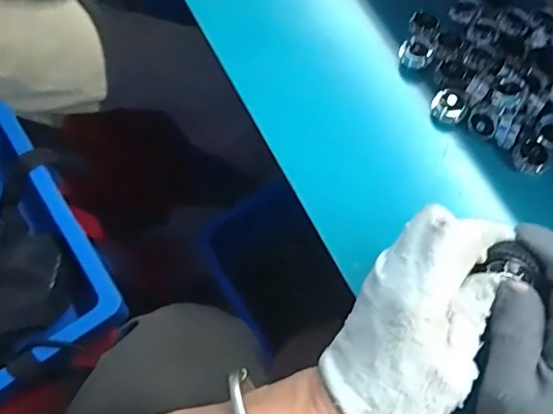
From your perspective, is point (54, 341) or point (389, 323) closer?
point (389, 323)

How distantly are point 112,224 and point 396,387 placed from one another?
2.634ft

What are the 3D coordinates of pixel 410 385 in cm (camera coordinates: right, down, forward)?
(6.3, 8.3, 23.8)

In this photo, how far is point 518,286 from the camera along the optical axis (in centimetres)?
23.7

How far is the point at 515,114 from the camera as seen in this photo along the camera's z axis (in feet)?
1.103

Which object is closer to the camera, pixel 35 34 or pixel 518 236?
pixel 518 236

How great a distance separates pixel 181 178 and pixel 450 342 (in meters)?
0.777

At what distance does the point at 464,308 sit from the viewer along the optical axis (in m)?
0.245

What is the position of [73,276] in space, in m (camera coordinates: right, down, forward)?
(-0.224, 0.078, 0.628)

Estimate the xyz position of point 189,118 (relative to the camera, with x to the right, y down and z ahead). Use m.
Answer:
(-0.145, -0.152, 0.913)

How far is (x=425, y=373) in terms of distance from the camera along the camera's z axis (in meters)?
0.235

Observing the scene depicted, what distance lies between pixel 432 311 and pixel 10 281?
1.631ft

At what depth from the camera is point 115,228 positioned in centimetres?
96.9

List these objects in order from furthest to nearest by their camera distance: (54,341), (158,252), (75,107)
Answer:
(158,252), (75,107), (54,341)

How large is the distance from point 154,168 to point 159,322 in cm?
61.7

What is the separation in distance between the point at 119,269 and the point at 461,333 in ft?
2.740

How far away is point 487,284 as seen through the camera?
24.3 cm

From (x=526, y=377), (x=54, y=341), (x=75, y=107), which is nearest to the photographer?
(x=526, y=377)

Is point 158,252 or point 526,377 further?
point 158,252

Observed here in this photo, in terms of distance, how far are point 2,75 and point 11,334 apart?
30.4 centimetres

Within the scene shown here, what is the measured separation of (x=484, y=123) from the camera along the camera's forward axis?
0.344 metres

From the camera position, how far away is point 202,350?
36.5cm

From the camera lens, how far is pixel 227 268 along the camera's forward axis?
724 millimetres
